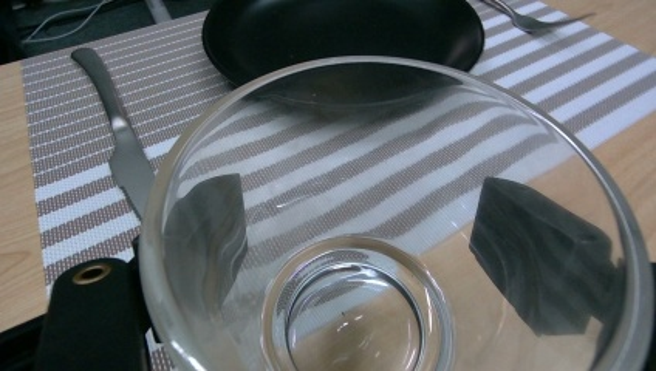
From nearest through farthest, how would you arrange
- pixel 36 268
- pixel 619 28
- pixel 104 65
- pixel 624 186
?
pixel 36 268 → pixel 624 186 → pixel 104 65 → pixel 619 28

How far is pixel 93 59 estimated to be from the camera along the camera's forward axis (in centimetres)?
26.3

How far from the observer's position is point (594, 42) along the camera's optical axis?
281 mm

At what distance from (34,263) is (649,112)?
39.1cm

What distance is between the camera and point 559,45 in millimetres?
280

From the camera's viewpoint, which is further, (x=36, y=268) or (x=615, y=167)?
(x=615, y=167)

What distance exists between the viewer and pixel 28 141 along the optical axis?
0.22 meters

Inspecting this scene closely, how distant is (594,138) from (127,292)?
270 millimetres

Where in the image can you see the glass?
[387, 203]

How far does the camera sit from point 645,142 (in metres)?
0.22

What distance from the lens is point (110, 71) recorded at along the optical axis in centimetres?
26.2

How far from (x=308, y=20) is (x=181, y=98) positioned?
0.423 feet

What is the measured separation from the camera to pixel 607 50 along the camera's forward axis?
0.904 ft

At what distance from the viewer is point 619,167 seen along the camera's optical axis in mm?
204

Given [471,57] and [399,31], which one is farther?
[399,31]

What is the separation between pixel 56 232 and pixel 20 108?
4.84 inches

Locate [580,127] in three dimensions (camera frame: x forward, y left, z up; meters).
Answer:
(0.224, -0.172, 0.039)

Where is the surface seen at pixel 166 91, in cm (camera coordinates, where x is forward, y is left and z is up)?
(24.8, 11.9, 6.9)
